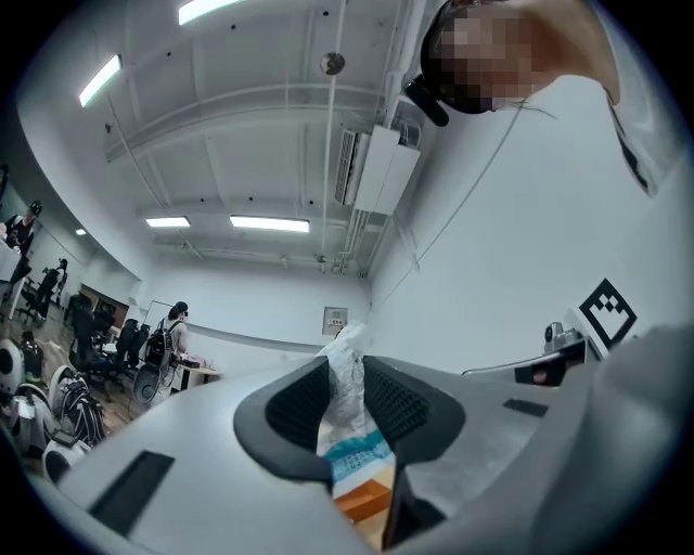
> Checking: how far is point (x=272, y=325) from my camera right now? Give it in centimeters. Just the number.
296.9
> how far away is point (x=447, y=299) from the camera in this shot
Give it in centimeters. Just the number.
124.1
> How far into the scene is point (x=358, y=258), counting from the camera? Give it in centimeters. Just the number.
347.8
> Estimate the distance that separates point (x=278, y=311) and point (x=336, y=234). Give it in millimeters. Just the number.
1906
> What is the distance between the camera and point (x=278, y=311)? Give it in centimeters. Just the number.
310.3
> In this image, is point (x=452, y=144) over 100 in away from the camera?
no
